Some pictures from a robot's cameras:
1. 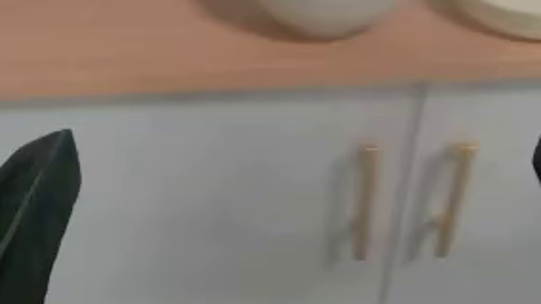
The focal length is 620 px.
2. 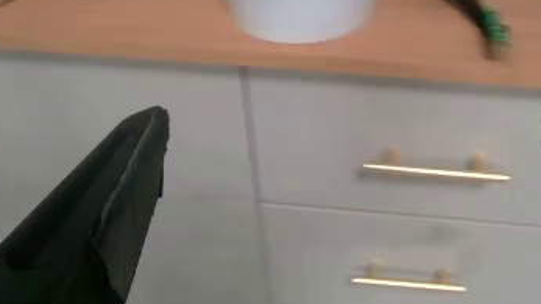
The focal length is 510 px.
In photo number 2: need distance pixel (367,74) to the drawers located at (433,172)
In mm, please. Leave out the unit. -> 141
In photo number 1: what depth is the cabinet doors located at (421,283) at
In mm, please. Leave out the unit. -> 605
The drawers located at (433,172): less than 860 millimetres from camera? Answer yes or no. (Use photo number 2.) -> Yes.
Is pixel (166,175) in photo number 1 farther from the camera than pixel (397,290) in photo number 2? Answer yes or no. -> No.
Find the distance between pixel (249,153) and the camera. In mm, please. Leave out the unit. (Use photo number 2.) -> 546
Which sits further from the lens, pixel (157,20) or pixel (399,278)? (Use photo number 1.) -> pixel (399,278)
